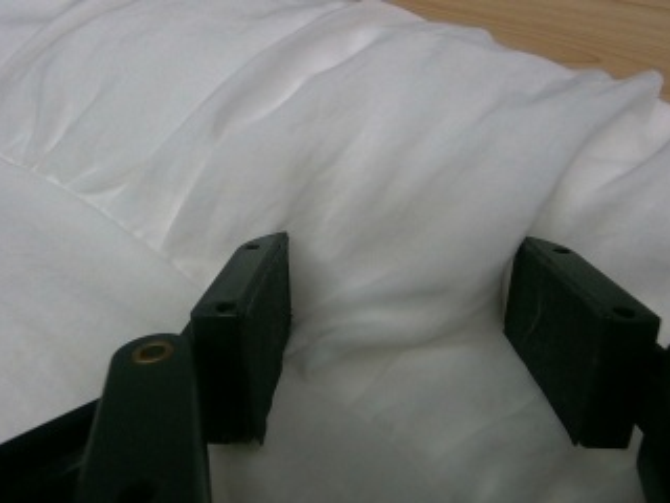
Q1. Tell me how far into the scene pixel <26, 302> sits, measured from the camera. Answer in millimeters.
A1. roughly 166 mm

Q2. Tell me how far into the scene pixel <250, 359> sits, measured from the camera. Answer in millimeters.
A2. roughly 77 mm

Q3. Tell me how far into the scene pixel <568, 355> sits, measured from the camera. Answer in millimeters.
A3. roughly 77 mm

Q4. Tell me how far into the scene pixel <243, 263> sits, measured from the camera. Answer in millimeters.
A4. roughly 92 mm

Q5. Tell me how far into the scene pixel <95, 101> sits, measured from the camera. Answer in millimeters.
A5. roughly 196 mm

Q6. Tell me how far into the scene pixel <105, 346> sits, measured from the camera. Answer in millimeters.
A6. roughly 142 mm

